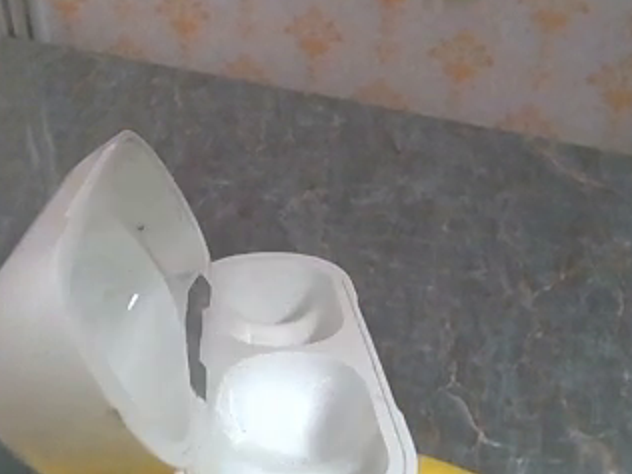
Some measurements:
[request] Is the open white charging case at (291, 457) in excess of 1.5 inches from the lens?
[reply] Yes
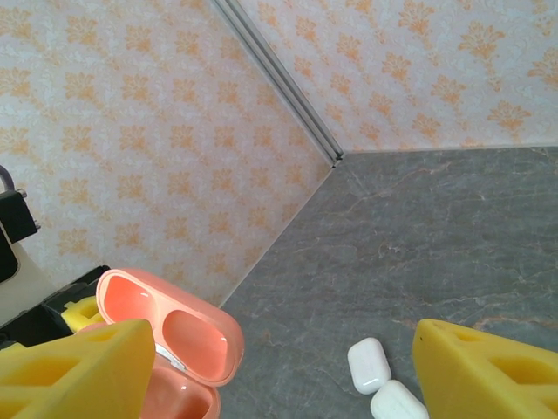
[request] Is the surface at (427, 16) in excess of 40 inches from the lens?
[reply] No
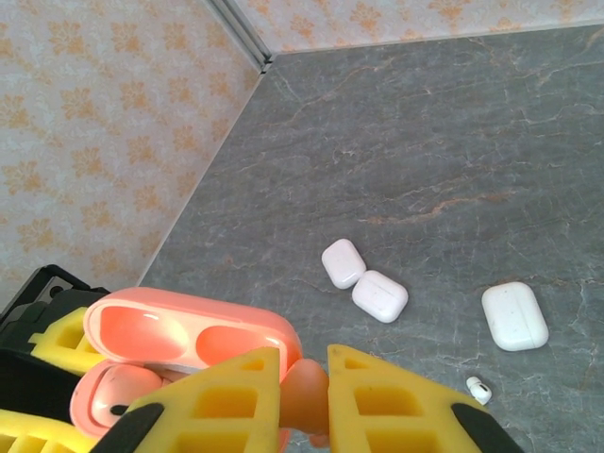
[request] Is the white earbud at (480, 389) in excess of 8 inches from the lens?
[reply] Yes
